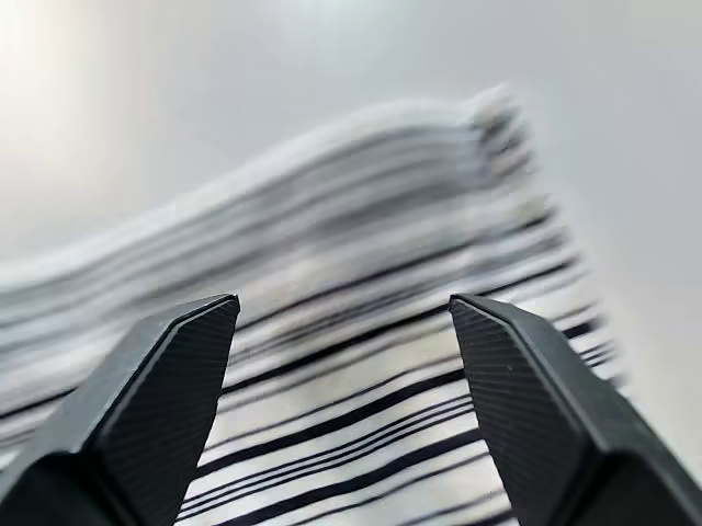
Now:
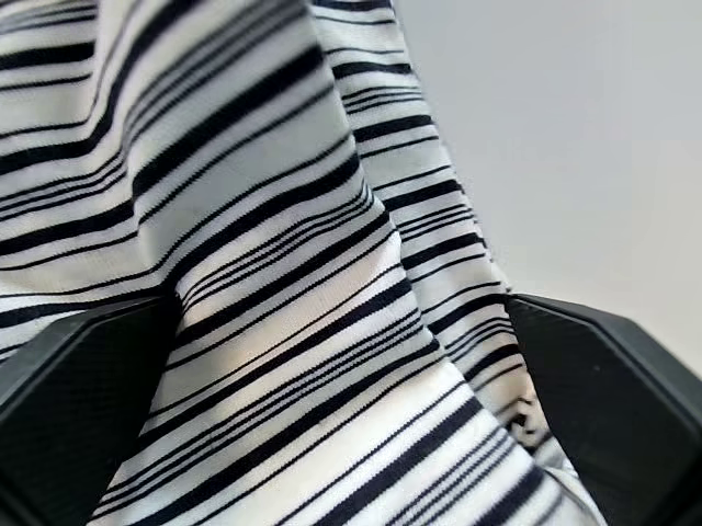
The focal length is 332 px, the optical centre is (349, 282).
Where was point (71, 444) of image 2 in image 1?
on the gripper
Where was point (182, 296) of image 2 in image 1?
moved
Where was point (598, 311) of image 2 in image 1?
on the gripper
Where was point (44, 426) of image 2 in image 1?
on the gripper
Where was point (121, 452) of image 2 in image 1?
on the gripper
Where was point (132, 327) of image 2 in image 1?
on the gripper
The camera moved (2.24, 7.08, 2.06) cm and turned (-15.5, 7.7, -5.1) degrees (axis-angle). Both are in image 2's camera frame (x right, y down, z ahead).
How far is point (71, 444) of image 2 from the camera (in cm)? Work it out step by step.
Same point in image 1: it moves with the camera, so can't triangulate
Estimated depth ≈ 6.0 cm
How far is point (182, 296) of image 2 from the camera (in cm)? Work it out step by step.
Same point in image 1: it moved, so can't triangulate
Estimated depth ≈ 8.4 cm
